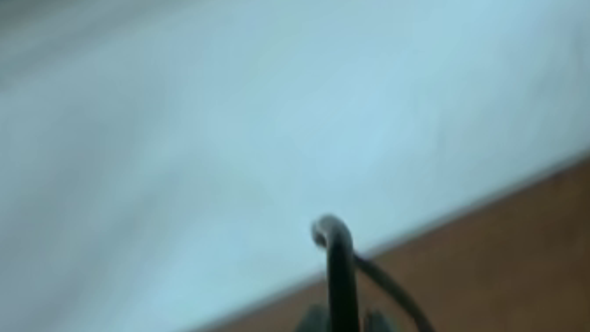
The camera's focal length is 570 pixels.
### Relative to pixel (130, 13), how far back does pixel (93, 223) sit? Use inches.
5.0

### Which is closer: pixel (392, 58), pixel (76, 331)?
pixel (392, 58)

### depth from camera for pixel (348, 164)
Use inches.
19.7

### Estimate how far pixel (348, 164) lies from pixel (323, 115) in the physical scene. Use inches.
2.7

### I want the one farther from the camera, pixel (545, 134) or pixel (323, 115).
pixel (545, 134)

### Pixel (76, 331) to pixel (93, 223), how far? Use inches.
6.4

